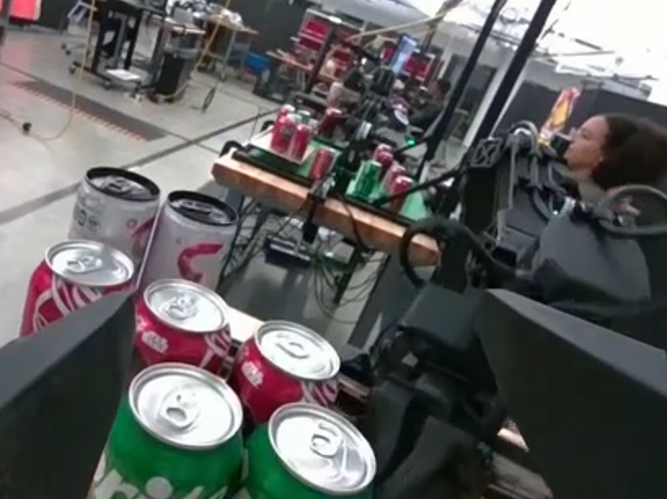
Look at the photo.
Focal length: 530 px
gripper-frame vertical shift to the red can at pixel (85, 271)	82 millimeters down
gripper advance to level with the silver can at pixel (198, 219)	254 millimeters
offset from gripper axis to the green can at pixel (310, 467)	11 millimeters right, then 129 millimeters down
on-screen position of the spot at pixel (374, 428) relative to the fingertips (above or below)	below
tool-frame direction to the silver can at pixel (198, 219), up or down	down
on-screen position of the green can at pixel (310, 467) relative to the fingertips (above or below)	below
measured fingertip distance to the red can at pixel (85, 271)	244 millimeters
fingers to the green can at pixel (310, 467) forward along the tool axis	89 millimeters
